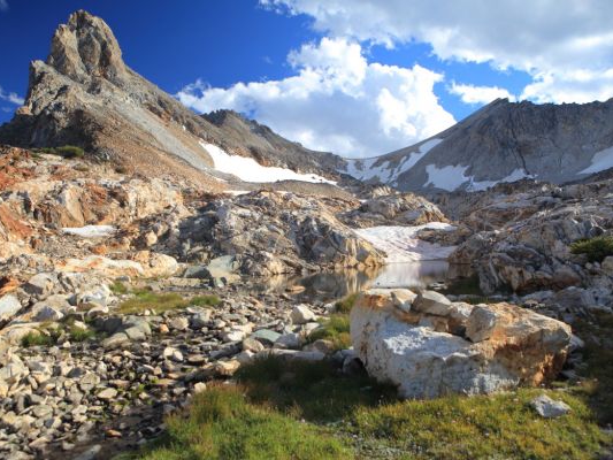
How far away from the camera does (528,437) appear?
20.7ft

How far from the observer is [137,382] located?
10.3 metres

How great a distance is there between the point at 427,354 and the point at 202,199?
169 feet

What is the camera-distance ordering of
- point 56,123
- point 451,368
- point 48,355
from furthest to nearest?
point 56,123
point 48,355
point 451,368

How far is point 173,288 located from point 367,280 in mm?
16733

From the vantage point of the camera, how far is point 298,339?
12427mm

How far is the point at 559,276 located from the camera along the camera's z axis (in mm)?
17494

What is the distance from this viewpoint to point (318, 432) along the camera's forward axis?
23.2ft

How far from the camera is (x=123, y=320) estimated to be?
14.6m

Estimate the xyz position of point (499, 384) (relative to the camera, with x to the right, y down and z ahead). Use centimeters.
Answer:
(342, 274, 779)

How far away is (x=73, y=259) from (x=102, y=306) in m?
13.5

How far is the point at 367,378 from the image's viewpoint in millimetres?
8980

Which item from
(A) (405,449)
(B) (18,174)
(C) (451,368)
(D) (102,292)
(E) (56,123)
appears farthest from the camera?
(E) (56,123)

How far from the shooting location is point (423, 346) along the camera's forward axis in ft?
27.4

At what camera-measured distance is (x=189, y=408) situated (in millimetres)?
8093

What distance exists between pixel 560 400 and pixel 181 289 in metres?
22.4

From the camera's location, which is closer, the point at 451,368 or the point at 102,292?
the point at 451,368

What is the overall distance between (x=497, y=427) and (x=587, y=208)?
2108 cm

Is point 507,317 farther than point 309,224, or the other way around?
point 309,224

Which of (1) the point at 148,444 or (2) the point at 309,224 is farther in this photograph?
(2) the point at 309,224

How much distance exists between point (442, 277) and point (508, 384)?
27.5m

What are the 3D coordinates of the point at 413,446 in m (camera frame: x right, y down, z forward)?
(1.56, 3.17, 6.42)

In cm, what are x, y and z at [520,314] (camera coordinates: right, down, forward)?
(439, 174, 904)
